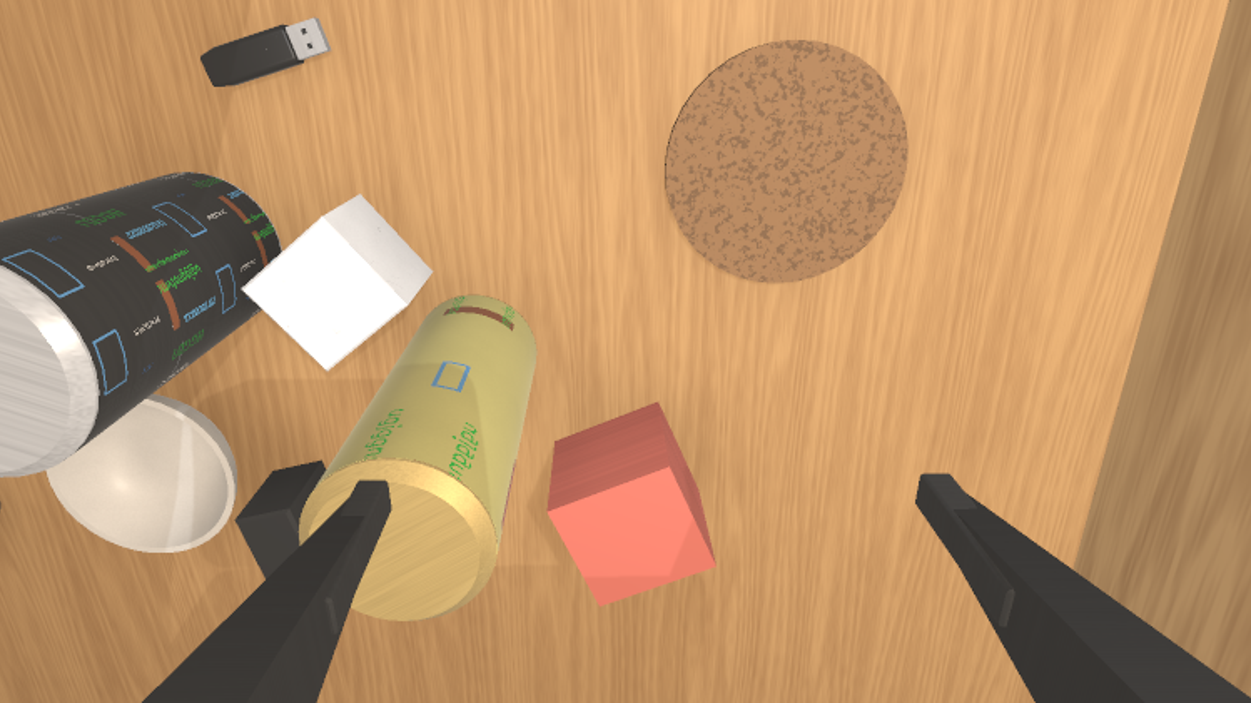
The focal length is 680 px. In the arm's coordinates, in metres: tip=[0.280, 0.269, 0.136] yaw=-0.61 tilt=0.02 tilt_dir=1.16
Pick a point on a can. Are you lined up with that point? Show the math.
Can: at (438, 458)
Going straight down, the gripper lands at: (623, 251)
Offset right in the picture ≈ -0.053 m
Offset up in the picture ≈ -0.020 m
Picture right, in the arm's axes = (cos(yaw), sin(yaw)) = (cos(-0.61), sin(-0.61)) = (0.820, -0.573)
Picture up, in the arm's axes = (-sin(yaw), cos(yaw)) = (0.573, 0.820)
Move = offset right × picture right + offset up × picture up = -0.053 × (0.820, -0.573) + (-0.020) × (0.573, 0.820) = (-0.055, 0.014) m
Goal = tip + move = (0.280, 0.269) + (-0.055, 0.014) = (0.225, 0.283) m
Length of the move = √((-0.055)² + 0.014²) = 0.057 m
Lined up (within 0.02 m)? 0.057 ≥ 0.02, so no
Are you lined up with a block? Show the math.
Block: at (339, 281)
Going straight down, the gripper lands at: (623, 251)
Offset right in the picture ≈ -0.105 m
Offset up in the picture ≈ 0.002 m
Picture right, in the arm's axes = (cos(yaw), sin(yaw)) = (cos(-0.61), sin(-0.61)) = (0.820, -0.573)
Picture up, in the arm's axes = (-sin(yaw), cos(yaw)) = (0.573, 0.820)
Move = offset right × picture right + offset up × picture up = -0.105 × (0.820, -0.573) + 0.002 × (0.573, 0.820) = (-0.085, 0.062) m
Goal = tip + move = (0.280, 0.269) + (-0.085, 0.062) = (0.195, 0.331) m
Length of the move = √((-0.085)² + 0.062²) = 0.105 m
Lined up (within 0.02 m)? 0.105 ≥ 0.02, so no
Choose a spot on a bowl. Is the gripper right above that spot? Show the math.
Bowl: at (151, 480)
Going straight down, the gripper lands at: (623, 251)
Offset right in the picture ≈ -0.225 m
Offset up in the picture ≈ -0.110 m
Picture right, in the arm's axes = (cos(yaw), sin(yaw)) = (cos(-0.61), sin(-0.61)) = (0.820, -0.573)
Picture up, in the arm's axes = (-sin(yaw), cos(yaw)) = (0.573, 0.820)
Move = offset right × picture right + offset up × picture up = -0.225 × (0.820, -0.573) + (-0.110) × (0.573, 0.820) = (-0.248, 0.039) m
Goal = tip + move = (0.280, 0.269) + (-0.248, 0.039) = (0.032, 0.308) m
Length of the move = √((-0.248)² + 0.039²) = 0.251 m
Lined up (within 0.02 m)? 0.251 ≥ 0.02, so no
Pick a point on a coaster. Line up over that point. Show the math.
Coaster: at (785, 161)
Going straight down, the gripper lands at: (623, 251)
Offset right in the picture ≈ 0.065 m
Offset up in the picture ≈ 0.038 m
Picture right, in the arm's axes = (cos(yaw), sin(yaw)) = (cos(-0.61), sin(-0.61)) = (0.820, -0.573)
Picture up, in the arm's axes = (-sin(yaw), cos(yaw)) = (0.573, 0.820)
Move = offset right × picture right + offset up × picture up = 0.065 × (0.820, -0.573) + 0.038 × (0.573, 0.820) = (0.075, -0.006) m
Goal = tip + move = (0.280, 0.269) + (0.075, -0.006) = (0.355, 0.263) m
Length of the move = √(0.075² + (-0.006)²) = 0.075 m
Lined up before moving (within 0.02 m)? 0.075 ≥ 0.02, so no
